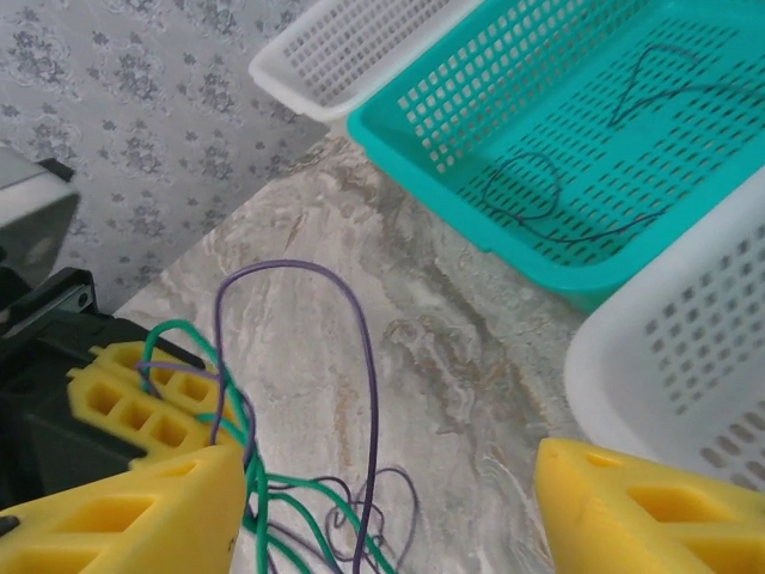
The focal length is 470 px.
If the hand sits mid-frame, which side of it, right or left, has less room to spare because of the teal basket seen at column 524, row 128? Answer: Right
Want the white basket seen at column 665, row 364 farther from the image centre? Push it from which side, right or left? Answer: Left
